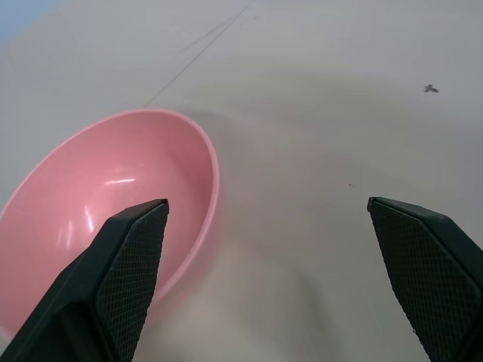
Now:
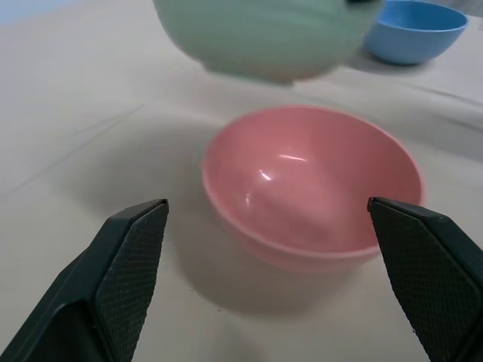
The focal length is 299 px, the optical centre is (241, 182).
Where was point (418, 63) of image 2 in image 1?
out of view
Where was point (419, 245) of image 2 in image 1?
on the gripper
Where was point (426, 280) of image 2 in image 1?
on the gripper
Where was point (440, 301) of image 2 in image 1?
on the gripper
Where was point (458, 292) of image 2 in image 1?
on the gripper
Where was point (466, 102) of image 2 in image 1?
out of view
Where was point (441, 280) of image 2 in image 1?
on the gripper
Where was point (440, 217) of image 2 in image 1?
on the gripper
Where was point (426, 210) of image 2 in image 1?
on the gripper
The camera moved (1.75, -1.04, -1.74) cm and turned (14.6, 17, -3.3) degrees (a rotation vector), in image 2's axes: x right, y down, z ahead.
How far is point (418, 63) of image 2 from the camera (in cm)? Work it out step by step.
Same point in image 1: out of view, so can't triangulate
Estimated depth: about 43.8 cm
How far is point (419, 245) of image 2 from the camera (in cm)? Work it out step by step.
Same point in image 1: it moves with the camera, so can't triangulate
Estimated depth: about 7.4 cm
